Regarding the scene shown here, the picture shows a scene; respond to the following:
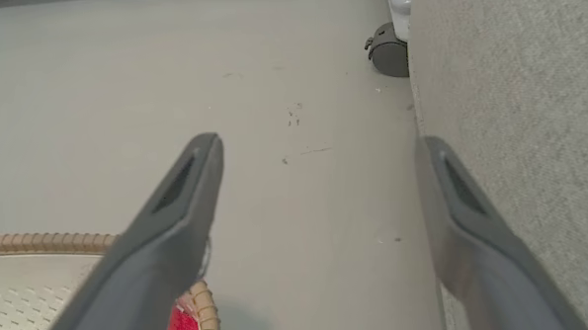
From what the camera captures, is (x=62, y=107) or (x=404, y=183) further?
(x=62, y=107)

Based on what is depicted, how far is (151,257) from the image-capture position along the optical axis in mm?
80

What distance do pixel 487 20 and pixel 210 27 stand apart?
49.3cm

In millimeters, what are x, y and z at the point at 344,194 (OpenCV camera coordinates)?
(48, 27, 466)

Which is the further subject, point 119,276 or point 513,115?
point 513,115

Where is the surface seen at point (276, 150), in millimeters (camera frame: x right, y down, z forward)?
(-18, -15, 504)

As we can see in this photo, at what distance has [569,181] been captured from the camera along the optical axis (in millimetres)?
140

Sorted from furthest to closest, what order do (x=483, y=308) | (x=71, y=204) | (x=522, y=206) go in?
(x=71, y=204) → (x=522, y=206) → (x=483, y=308)

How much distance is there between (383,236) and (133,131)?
297 mm

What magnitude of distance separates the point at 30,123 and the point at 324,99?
1.150 ft

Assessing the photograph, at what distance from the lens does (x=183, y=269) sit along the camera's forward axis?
0.088 m

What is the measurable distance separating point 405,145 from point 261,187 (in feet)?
0.493

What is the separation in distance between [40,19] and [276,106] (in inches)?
16.27

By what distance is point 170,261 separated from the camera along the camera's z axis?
3.29 inches

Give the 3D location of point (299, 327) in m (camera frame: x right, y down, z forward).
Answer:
(0.005, 0.129, 0.404)

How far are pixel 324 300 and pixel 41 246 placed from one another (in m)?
0.219

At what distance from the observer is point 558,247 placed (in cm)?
14.3

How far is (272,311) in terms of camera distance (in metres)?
0.414

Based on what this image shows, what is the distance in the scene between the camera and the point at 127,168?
516 mm

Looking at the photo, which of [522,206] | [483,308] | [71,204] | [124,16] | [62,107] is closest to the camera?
[483,308]

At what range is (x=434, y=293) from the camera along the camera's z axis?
40.6 cm

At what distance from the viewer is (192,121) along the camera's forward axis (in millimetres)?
541

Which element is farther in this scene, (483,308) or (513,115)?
(513,115)
